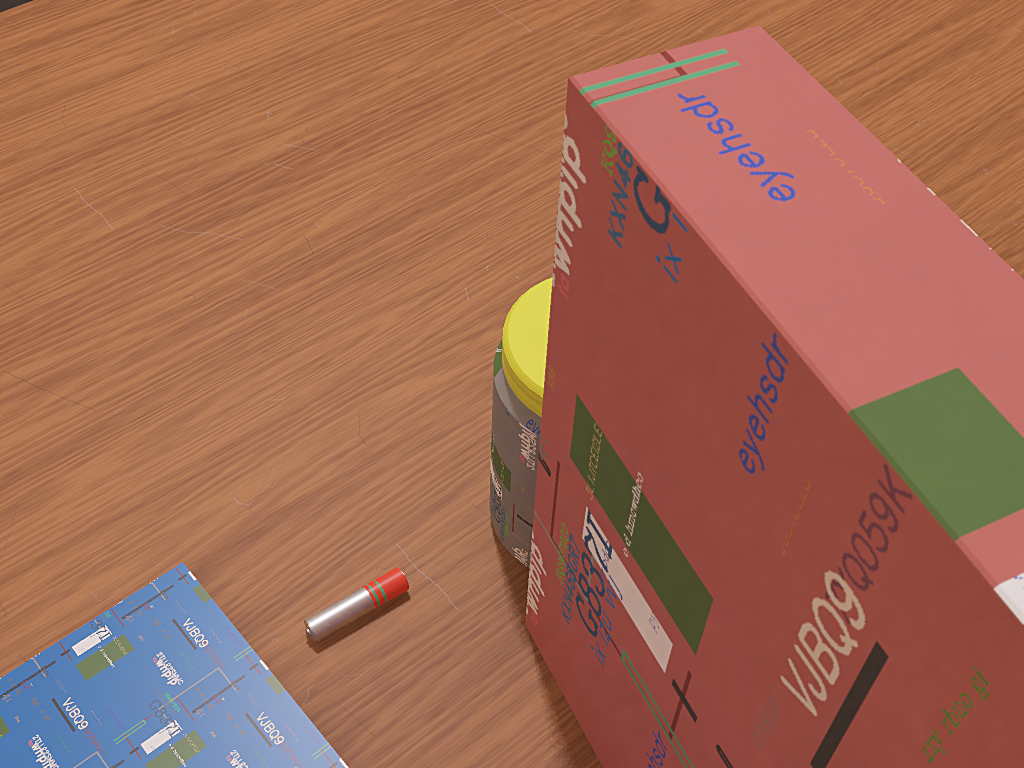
**Between point (605,356) and point (613,697), how much farther out is the latter, in centimeters?**
Approximately 9.3 centimetres

**quick q: point (542,329) under 20 centimetres from the cam?**
No

**Report the depth value at point (918,474). Measure in centimeters.**
Approximately 21.8 centimetres

**What's the depth of the battery at (356,605) in this frame, in centimeters?**
Approximately 49.2 centimetres

**Need depth of point (140,687) from the camera. Measure in centimeters.**
Approximately 46.7 centimetres

